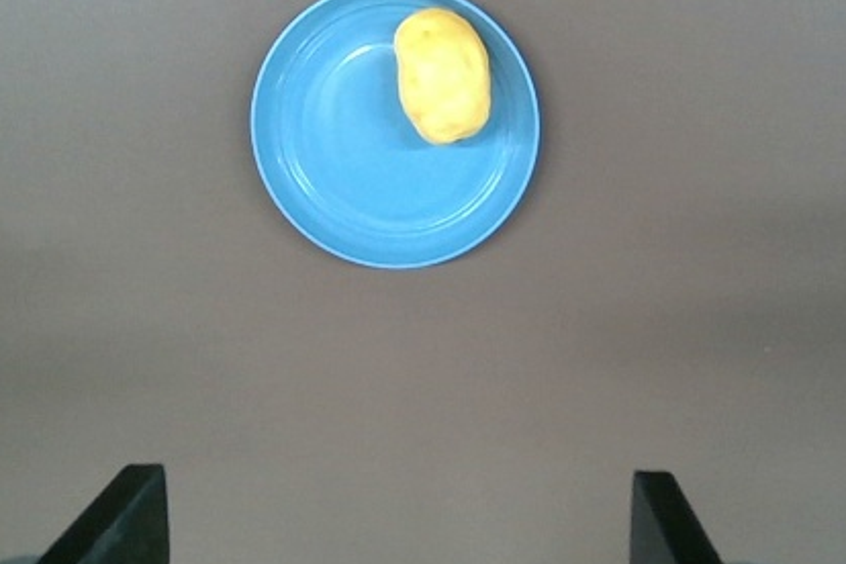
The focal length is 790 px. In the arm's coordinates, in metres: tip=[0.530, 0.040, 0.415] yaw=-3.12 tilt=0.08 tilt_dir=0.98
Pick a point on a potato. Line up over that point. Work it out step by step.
Potato: pixel (444, 76)
Where the gripper would land: (463, 178)
Error right in the picture ≈ -0.009 m
Error up in the picture ≈ 0.074 m
Picture right, in the arm's axes = (cos(yaw), sin(yaw)) = (cos(-3.12), sin(-3.12)) = (-1.000, -0.022)
Picture up, in the arm's axes = (-sin(yaw), cos(yaw)) = (0.022, -1.000)
Move = error right × picture right + error up × picture up = -0.009 × (-1.000, -0.022) + 0.074 × (0.022, -1.000) = (0.011, -0.074) m
Target = tip + move = (0.530, 0.040) + (0.011, -0.074) = (0.541, -0.034) m
Length of the move = √(0.011² + (-0.074)²) = 0.075 m
Lined up to begin with (within 0.02 m)? 0.075 ≥ 0.02, so no
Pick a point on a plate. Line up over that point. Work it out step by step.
Plate: pixel (370, 174)
Where the gripper would land: (463, 178)
Error right in the picture ≈ -0.066 m
Error up in the picture ≈ 0.003 m
Picture right, in the arm's axes = (cos(yaw), sin(yaw)) = (cos(-3.12), sin(-3.12)) = (-1.000, -0.022)
Picture up, in the arm's axes = (-sin(yaw), cos(yaw)) = (0.022, -1.000)
Move = error right × picture right + error up × picture up = -0.066 × (-1.000, -0.022) + 0.003 × (0.022, -1.000) = (0.066, -0.002) m
Target = tip + move = (0.530, 0.040) + (0.066, -0.002) = (0.596, 0.038) m
Length of the move = √(0.066² + (-0.002)²) = 0.066 m
Lined up to begin with (within 0.02 m)? 0.066 ≥ 0.02, so no
